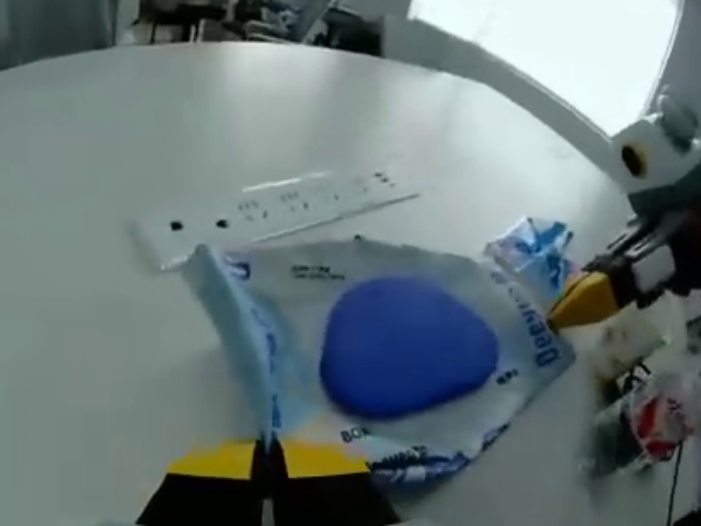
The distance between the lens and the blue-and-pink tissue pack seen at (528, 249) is 0.33 m.
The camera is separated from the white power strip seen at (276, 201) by 0.28 m.
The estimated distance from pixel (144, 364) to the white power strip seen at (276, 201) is 0.16 m.
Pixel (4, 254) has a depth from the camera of 0.16 m.
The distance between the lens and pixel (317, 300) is 0.17 m.
